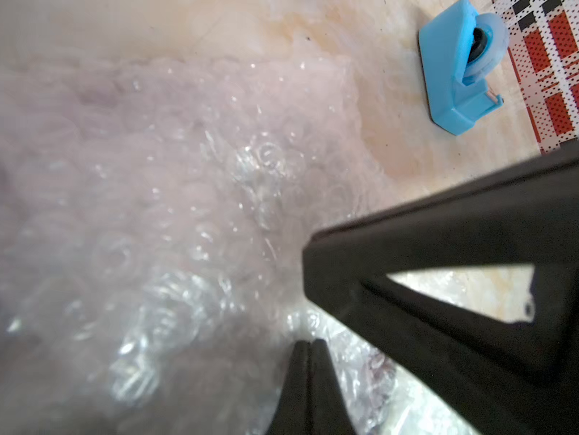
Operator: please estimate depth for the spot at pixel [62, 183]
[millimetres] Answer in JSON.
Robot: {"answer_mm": 75}
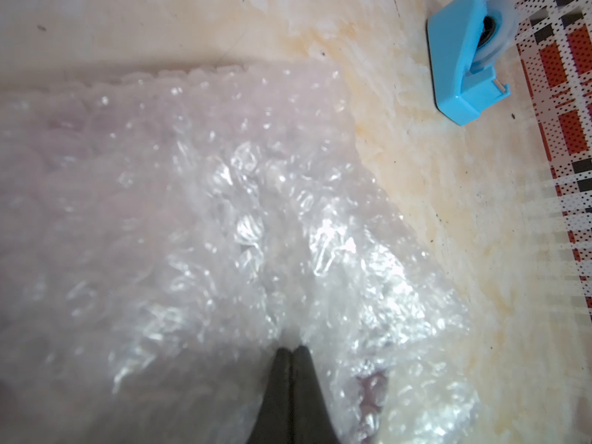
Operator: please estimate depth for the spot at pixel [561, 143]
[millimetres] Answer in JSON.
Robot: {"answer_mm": 433}
